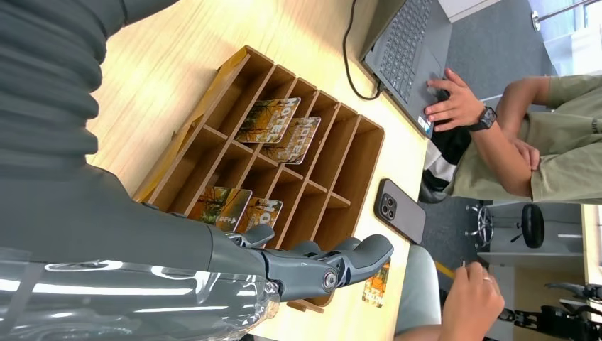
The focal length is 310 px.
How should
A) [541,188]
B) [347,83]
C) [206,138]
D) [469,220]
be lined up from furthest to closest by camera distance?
[469,220]
[541,188]
[347,83]
[206,138]

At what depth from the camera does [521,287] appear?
2.78 metres

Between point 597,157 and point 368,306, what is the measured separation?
0.62 metres

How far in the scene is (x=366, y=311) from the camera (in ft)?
1.61

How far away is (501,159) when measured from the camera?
742 mm

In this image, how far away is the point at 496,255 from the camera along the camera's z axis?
111.41 inches

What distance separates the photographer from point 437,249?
2387 mm

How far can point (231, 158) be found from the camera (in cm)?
29.7

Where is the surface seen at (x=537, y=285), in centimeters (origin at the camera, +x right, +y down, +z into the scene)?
(212.4, 99.7, 270.4)

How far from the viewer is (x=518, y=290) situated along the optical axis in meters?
2.77

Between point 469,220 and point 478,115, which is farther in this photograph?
point 469,220

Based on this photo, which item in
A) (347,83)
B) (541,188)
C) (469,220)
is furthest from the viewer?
(469,220)

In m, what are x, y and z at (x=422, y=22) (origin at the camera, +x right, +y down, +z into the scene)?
(0.275, -0.342, 0.681)

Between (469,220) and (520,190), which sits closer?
(520,190)

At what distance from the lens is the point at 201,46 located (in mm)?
354

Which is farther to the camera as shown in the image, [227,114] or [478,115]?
[478,115]

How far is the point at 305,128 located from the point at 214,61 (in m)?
0.16

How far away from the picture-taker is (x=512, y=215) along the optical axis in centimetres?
274.0

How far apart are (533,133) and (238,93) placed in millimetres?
862

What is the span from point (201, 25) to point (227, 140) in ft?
0.57

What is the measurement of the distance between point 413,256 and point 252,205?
755mm

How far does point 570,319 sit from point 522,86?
154.0 cm

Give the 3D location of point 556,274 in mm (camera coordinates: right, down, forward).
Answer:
(2227, 868, 2625)
